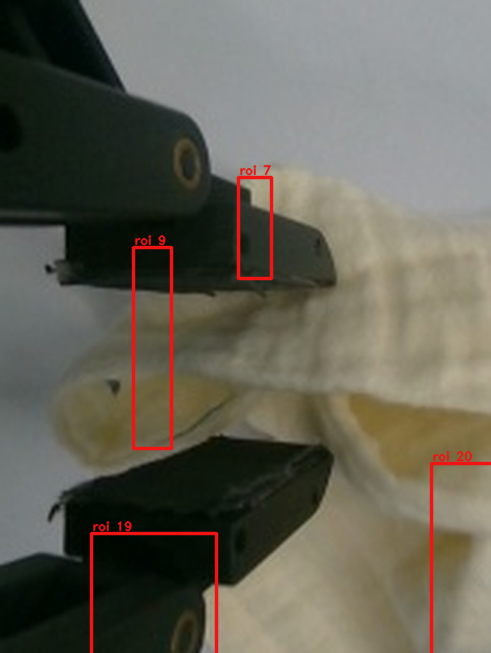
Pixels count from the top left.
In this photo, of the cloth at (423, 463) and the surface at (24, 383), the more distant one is the surface at (24, 383).
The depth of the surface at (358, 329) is 4.0 inches.
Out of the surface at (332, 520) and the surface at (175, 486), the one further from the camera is the surface at (332, 520).
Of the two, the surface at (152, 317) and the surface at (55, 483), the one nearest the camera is the surface at (152, 317).
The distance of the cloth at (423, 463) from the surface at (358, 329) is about 0.9 inches.
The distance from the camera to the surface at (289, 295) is 4.4 inches.
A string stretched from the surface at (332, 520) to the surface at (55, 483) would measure 2.6 inches.
